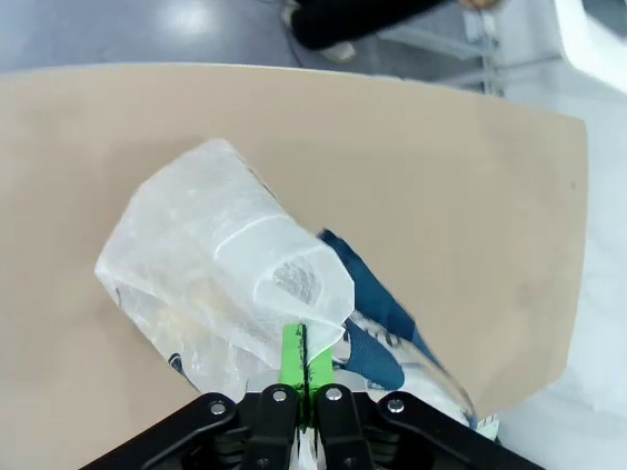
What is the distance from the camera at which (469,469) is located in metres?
0.07

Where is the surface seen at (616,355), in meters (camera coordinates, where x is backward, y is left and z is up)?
(-1.123, -1.091, -0.436)

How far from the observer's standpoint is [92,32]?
1088 millimetres

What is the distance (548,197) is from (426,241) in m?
0.32

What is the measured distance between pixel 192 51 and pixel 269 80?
3.186 feet

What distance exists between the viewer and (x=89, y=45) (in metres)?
1.09

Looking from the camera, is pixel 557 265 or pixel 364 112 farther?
pixel 557 265

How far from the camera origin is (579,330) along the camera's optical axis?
1.29 metres

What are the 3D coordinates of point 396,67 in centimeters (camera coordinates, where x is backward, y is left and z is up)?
(-151.7, -33.4, 67.9)

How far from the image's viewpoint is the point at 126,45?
1.14m

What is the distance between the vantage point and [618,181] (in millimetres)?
1134

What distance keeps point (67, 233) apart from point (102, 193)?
0.197 feet

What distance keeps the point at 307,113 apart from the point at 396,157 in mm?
137

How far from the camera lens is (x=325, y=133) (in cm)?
48.4

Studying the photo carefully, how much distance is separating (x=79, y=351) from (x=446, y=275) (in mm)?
513

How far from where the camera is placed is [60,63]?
3.469ft

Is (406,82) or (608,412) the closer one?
(406,82)

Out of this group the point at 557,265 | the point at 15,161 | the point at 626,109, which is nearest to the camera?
the point at 15,161

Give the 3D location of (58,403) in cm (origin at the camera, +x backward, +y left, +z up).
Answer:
(-39.1, 30.9, -20.4)

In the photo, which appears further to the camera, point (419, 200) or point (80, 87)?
point (419, 200)

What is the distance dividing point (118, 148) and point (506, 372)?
74.1cm

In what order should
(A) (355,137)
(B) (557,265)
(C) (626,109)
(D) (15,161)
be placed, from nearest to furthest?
(D) (15,161) < (A) (355,137) < (B) (557,265) < (C) (626,109)

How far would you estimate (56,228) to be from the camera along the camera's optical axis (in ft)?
1.24
